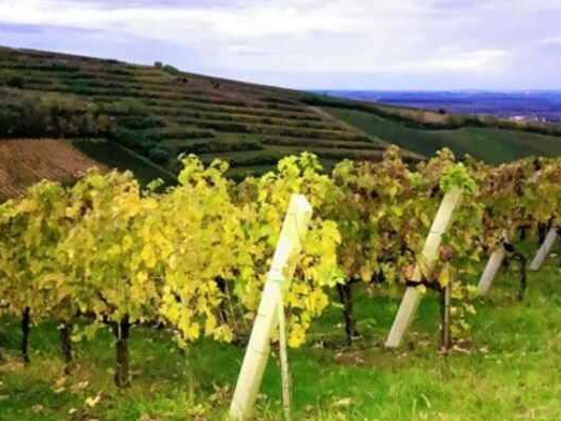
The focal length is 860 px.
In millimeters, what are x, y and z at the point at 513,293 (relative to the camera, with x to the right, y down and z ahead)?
(4500, 1607, 16495)

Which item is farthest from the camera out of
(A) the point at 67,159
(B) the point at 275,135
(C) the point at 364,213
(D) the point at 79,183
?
(B) the point at 275,135

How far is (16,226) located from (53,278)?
1.50 m

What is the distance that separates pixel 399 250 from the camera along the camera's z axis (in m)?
12.4

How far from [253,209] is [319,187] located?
65.6 inches

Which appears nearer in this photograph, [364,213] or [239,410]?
[239,410]

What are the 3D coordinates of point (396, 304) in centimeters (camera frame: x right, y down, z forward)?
(214, 173, 1581)

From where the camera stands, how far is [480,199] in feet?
52.6

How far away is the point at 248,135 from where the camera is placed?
6687cm

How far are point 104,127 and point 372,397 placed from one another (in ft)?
146

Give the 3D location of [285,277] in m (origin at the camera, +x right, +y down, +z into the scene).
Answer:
(0.05, 0.61, 7.87)

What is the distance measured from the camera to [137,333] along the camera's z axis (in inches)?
568

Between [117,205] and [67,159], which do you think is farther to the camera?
[67,159]

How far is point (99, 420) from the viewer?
29.8 ft

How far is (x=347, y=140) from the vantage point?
251ft

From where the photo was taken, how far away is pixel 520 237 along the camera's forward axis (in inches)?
1037

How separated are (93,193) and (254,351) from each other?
10.00 ft

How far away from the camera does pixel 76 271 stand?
10474 mm

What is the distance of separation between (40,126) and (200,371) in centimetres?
3750

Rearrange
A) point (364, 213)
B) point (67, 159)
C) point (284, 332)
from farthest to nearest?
point (67, 159), point (364, 213), point (284, 332)

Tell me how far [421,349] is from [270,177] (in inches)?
140

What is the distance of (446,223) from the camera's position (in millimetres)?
11221

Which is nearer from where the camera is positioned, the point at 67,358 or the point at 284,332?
the point at 284,332
